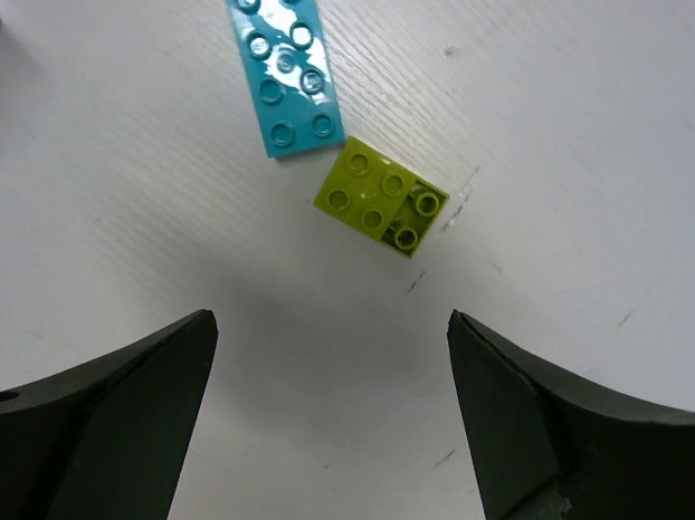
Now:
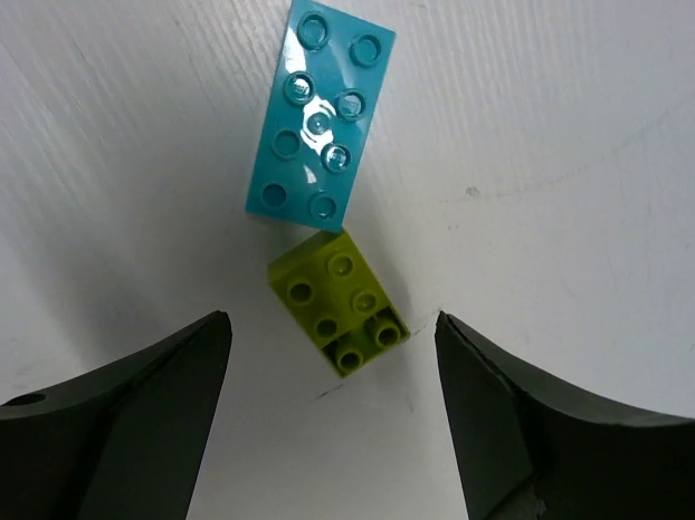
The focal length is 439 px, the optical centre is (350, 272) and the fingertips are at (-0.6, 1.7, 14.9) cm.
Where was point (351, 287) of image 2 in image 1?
[375, 177]
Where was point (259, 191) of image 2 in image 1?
[269, 137]
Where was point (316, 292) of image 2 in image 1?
[349, 194]
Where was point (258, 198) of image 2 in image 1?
[271, 143]
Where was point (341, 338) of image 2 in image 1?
[392, 225]
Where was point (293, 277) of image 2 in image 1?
[327, 190]
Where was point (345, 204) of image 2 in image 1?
[339, 113]
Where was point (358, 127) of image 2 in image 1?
[315, 50]
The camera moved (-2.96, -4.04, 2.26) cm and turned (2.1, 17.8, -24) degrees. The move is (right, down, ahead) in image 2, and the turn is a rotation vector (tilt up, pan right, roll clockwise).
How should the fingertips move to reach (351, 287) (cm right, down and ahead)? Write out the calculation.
Match in image 1: (375, 177)
Lens distortion: small
Corrected for the turn = (375, 177) rotated by (-2.1, -17.8, 24) degrees = (275, 182)
Disparity in y = 182 - 287 = -105 px
Pixels from centre = 182 - 272 = -90 px
Depth = (focal length * move down - pixels from centre * move ahead) / disparity = (439 * (-4.04) - (-90) * 2.26) / (-105) = (-1773.56 - (-203.4)) / (-105) = -1570.16 / (-105) = 15.0 cm
Right of the camera = (x - centre x) * depth / focal length = (351 - 350) * 15.0 / 439 = 0.0 cm
Down from the camera = (y - centre y) * depth / focal length = (287 - 272) * 15.0 / 439 = 0.5 cm
Offset = (right, down, depth) - fingertips = (0.0, 0.5, 15.0) - (-0.6, 1.7, 14.9) = (0.6, -1.2, 0.1) cm
If I closed now, would that point be between the fingertips? maybe
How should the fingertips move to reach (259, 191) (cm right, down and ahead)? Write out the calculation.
Match in image 1: (269, 137)
Lens distortion: small
Corrected for the turn = (269, 137) rotated by (-2.1, -17.8, 24) degrees = (188, 90)
Disparity in y = 90 - 191 = -101 px
Pixels from centre = 90 - 272 = -182 px
Depth = (focal length * move down - pixels from centre * move ahead) / disparity = (439 * (-4.04) - (-182) * 2.26) / (-101) = (-1773.56 - (-411.32)) / (-101) = -1362.24 / (-101) = 13.5 cm
Right of the camera = (x - centre x) * depth / focal length = (259 - 350) * 13.5 / 439 = -2.8 cm
Down from the camera = (y - centre y) * depth / focal length = (191 - 272) * 13.5 / 439 = -2.5 cm
Offset = (right, down, depth) - fingertips = (-2.8, -2.5, 13.5) - (-0.6, 1.7, 14.9) = (-2.2, -4.2, -1.4) cm
If I closed now, would that point be between the fingertips? no
